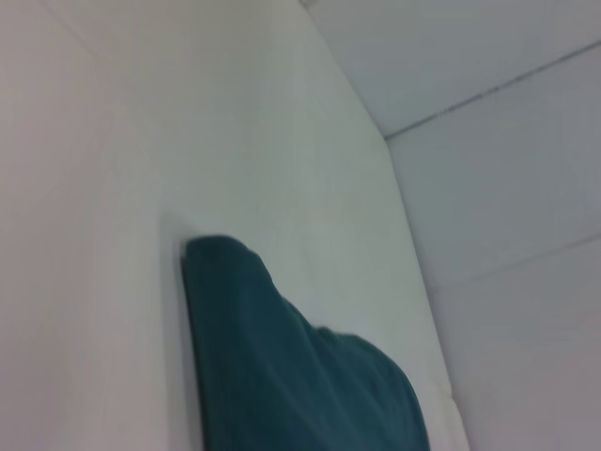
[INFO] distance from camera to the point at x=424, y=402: 72.7 cm
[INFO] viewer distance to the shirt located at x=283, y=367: 32.1 cm
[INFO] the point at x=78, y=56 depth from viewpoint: 32.6 cm
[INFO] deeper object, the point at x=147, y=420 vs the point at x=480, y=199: the point at x=480, y=199
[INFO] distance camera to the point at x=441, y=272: 101.7 cm
